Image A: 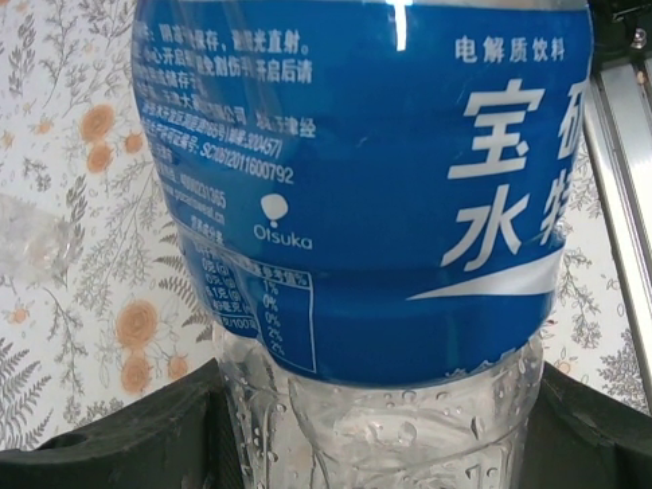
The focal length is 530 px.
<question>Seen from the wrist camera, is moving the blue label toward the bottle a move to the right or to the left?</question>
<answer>left</answer>
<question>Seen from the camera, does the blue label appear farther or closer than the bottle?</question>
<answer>closer</answer>
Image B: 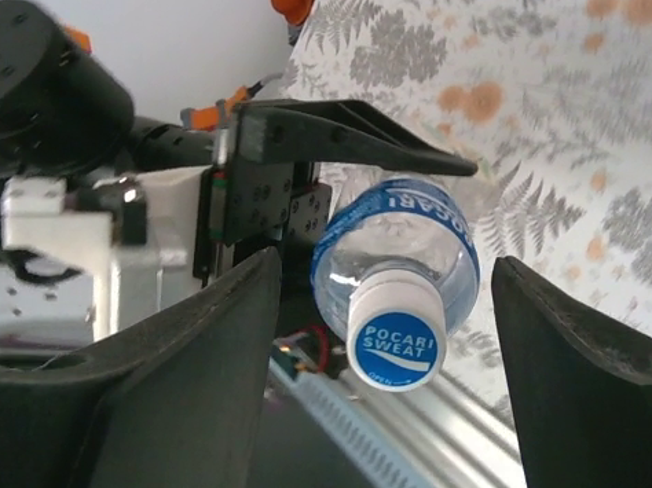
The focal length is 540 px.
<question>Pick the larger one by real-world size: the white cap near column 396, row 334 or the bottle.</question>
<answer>bottle</answer>
